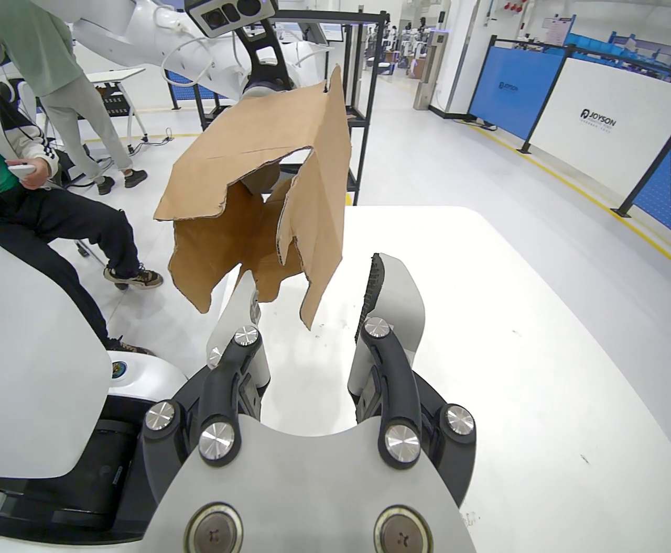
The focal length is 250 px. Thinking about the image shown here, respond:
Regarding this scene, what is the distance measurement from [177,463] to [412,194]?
2380mm

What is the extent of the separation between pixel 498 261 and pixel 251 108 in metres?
0.536

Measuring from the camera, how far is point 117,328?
1.199m

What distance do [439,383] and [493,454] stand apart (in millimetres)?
90

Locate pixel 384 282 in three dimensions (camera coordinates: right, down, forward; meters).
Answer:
(0.028, 0.002, 0.101)

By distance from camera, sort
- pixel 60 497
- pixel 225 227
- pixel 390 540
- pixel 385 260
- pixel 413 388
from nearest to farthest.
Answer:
pixel 390 540, pixel 413 388, pixel 385 260, pixel 225 227, pixel 60 497

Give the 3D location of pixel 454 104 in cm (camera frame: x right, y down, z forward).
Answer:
(223.1, -272.4, 364.7)

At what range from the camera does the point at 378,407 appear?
7.1cm

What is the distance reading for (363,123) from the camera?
45.18 inches

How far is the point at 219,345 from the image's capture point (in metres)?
0.091

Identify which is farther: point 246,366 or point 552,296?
point 552,296

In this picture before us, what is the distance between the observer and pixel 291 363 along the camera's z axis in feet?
1.125

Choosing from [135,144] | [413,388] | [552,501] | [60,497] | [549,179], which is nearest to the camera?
[413,388]

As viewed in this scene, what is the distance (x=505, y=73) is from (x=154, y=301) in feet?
15.494

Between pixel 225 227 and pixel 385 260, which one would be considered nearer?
pixel 385 260

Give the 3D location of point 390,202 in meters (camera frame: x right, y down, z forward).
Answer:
(0.628, -0.618, 2.035)

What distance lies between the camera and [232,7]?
0.175 meters

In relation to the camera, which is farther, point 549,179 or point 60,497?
point 549,179

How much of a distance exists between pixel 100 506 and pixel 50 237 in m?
0.818

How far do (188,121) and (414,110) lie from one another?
3.709 metres

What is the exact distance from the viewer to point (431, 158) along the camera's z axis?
2706mm

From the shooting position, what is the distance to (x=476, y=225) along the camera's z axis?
1.897ft

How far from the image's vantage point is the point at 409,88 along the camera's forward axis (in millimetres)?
4405
